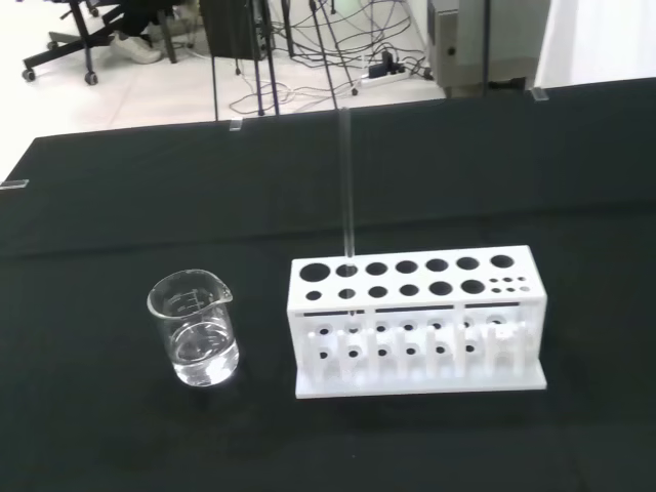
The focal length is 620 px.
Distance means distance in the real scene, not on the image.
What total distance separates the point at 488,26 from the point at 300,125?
1.57m

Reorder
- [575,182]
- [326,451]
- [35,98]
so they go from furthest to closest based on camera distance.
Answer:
[35,98] > [575,182] > [326,451]

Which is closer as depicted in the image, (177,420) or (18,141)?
(177,420)

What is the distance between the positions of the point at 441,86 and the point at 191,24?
1.63 meters

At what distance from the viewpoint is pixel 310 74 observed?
3071 millimetres

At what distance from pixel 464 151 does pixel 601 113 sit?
22.8 centimetres

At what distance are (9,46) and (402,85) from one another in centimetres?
235.8

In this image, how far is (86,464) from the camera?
558mm

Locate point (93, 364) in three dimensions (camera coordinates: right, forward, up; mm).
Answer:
(-245, 652, -121)

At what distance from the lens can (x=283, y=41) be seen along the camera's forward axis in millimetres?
3347

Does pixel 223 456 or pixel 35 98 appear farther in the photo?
pixel 35 98

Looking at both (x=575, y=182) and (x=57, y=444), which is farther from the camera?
(x=575, y=182)

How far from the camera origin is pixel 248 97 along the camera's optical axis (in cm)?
286.8

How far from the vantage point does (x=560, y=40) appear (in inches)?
68.50

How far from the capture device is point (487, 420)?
55.4 centimetres

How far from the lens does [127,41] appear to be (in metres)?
3.32

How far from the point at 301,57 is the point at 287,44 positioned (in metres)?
0.12

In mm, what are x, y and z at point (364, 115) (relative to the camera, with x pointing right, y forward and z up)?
(55, 1031, 217)

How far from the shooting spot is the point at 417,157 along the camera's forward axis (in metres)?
0.91

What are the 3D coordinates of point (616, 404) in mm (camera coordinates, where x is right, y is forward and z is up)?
(250, 555, -138)

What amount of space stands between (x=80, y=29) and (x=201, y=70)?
2.431ft

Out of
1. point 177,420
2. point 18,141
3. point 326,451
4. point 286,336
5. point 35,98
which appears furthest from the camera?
point 35,98

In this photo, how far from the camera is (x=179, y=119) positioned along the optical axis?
275.1 cm
